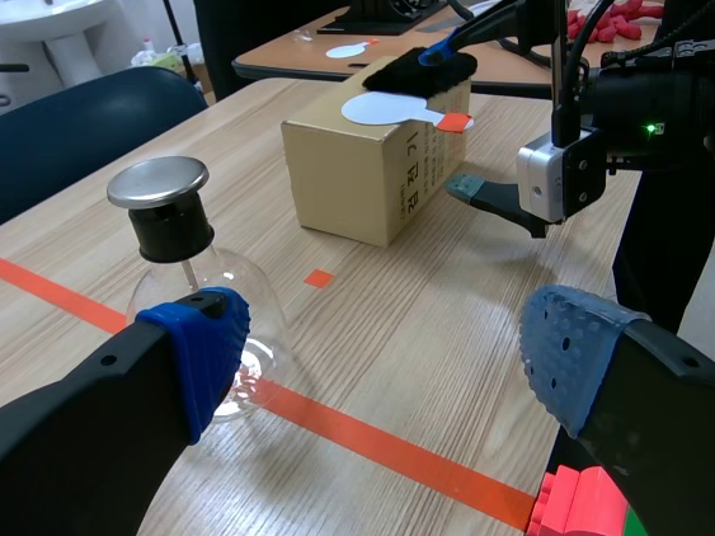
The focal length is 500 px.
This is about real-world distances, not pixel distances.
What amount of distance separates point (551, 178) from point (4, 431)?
10.53 inches

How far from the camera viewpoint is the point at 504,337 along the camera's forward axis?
1.128ft

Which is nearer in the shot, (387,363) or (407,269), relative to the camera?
(387,363)

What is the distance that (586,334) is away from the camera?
102mm

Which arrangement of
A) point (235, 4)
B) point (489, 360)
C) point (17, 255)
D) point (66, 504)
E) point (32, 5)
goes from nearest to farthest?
1. point (66, 504)
2. point (489, 360)
3. point (17, 255)
4. point (235, 4)
5. point (32, 5)

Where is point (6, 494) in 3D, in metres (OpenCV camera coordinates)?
(-0.045, 0.029, 0.062)

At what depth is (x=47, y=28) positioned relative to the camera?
6.993ft

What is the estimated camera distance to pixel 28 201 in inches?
23.63

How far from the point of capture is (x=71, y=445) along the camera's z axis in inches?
2.87

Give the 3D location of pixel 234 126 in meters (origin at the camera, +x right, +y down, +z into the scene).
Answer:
(-0.171, -0.196, 0.695)

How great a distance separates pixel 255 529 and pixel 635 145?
0.31 meters

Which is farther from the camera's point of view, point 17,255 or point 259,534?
point 17,255

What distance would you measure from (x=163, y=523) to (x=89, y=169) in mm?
536

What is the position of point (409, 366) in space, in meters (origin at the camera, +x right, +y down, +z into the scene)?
(0.035, 0.066, 0.332)

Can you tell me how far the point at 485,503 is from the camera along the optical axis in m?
0.26

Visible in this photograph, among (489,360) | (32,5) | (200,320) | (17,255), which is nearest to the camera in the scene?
(200,320)

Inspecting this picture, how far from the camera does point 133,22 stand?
246.2cm

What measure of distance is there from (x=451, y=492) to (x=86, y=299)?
0.34m

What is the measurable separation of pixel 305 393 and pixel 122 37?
8.944 ft

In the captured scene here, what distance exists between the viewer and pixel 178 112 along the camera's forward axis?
0.74m

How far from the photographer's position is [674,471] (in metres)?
0.08

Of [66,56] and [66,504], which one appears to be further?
[66,56]

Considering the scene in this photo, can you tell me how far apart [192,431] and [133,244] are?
42.4 centimetres
